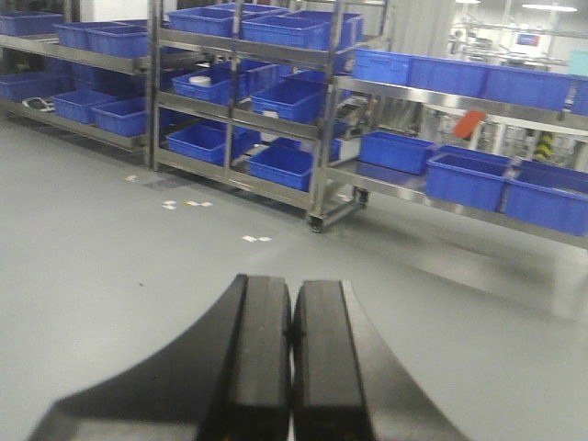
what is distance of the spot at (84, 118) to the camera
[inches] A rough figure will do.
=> 131
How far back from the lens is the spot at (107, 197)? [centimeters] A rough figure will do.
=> 267
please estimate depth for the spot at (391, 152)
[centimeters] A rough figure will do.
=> 244
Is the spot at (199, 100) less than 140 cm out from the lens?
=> no
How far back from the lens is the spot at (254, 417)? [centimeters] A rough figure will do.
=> 7
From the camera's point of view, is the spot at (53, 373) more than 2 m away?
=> no
